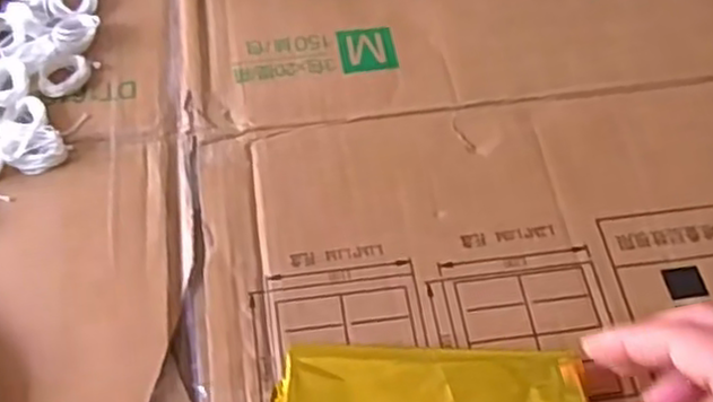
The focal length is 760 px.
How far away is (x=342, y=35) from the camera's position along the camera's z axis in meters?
0.462

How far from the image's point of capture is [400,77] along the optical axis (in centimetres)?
44.8

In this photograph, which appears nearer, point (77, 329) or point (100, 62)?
point (77, 329)

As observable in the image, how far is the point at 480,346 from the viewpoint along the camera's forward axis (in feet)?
1.259

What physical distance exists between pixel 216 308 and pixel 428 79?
0.588ft

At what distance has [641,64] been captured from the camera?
1.505 feet

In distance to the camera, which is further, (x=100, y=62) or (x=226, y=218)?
(x=100, y=62)

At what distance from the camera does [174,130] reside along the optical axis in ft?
1.406

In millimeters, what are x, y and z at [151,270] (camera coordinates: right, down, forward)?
(-106, 34, 391)

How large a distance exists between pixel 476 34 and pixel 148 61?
0.202 m

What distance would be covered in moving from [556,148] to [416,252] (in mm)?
101

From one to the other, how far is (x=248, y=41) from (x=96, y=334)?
0.192 m

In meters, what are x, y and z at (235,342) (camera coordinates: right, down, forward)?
(-0.060, 0.067, 0.377)

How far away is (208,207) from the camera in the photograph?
0.406 metres

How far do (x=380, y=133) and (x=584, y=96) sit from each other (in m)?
0.121

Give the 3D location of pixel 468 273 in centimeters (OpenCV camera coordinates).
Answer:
(5.4, 3.4, 39.8)

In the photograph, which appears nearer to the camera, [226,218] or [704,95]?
[226,218]

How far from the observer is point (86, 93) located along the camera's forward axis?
0.437 metres

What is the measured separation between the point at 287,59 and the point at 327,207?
0.101 m

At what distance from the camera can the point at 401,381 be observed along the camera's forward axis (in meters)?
0.362

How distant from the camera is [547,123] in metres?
0.438
